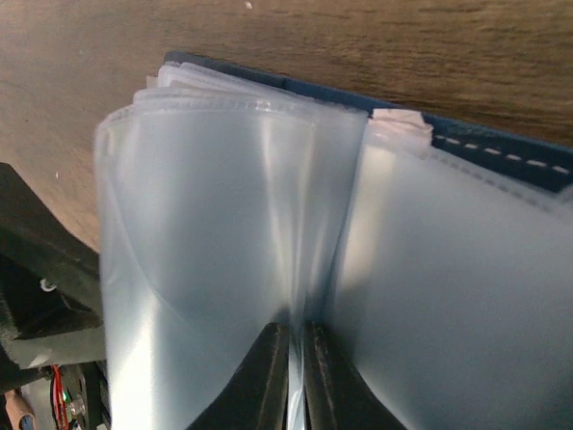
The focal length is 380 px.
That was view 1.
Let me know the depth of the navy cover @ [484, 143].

6.1 cm

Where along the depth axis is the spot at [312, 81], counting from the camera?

8.7 cm

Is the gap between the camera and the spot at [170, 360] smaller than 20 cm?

Yep

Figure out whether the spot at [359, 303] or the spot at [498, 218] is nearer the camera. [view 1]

The spot at [498, 218]

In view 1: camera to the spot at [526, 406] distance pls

6.2 cm

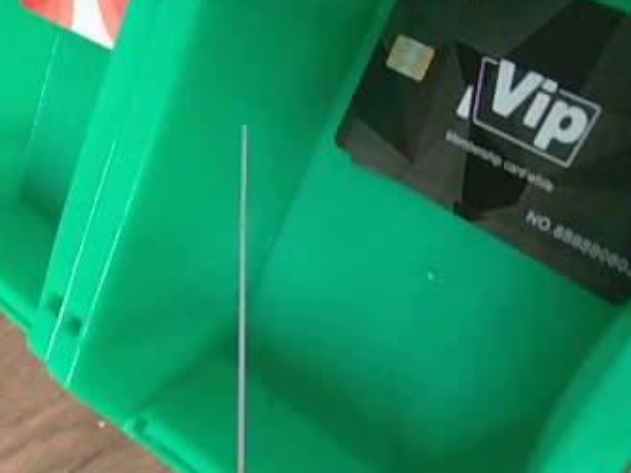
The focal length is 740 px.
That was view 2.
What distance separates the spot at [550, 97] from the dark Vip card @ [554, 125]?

0.7 cm

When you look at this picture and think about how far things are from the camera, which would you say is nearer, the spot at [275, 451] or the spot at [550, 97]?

The spot at [550, 97]

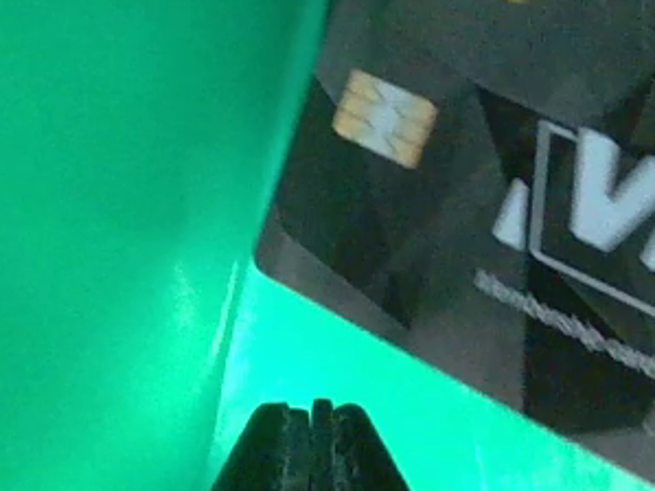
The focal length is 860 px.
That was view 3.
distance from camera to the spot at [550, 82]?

9.4 cm

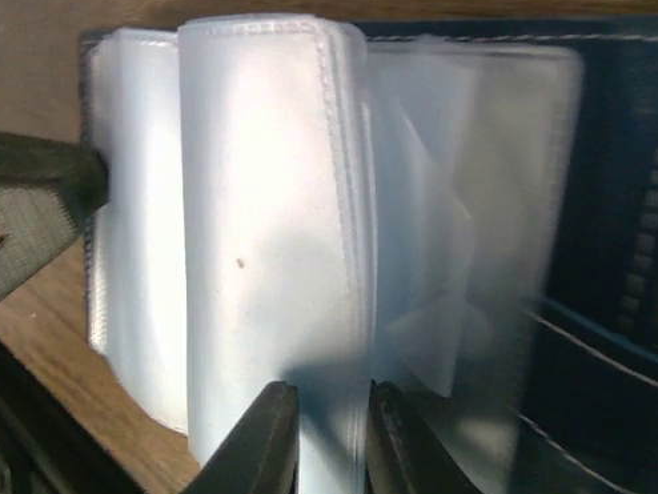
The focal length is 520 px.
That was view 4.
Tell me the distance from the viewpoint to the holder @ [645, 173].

7.0 cm

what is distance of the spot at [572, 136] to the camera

7.4 cm

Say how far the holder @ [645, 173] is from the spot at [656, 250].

1.1 cm

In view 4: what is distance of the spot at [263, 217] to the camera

9.3 cm

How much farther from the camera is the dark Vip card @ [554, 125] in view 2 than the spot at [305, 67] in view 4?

9.9 cm

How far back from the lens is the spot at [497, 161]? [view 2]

18.9 cm

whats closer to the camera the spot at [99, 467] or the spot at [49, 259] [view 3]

The spot at [49, 259]

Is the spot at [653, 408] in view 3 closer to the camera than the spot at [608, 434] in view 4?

Nope

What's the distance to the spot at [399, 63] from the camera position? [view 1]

7.1 cm

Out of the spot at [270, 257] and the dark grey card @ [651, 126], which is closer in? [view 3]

The dark grey card @ [651, 126]

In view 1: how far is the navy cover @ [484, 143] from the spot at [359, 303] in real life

4.1 cm

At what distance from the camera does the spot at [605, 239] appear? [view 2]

18.0 cm

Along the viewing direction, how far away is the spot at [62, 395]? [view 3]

9.9 cm

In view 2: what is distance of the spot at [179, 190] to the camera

17.8 cm

